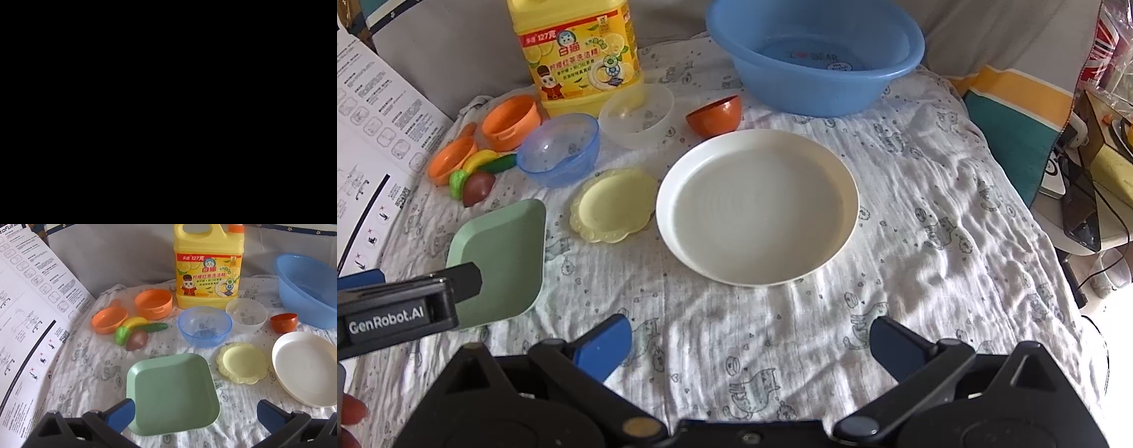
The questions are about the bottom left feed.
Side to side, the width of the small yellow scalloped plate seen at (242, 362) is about 3.9 in.
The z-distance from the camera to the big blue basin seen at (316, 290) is 20.1 in.
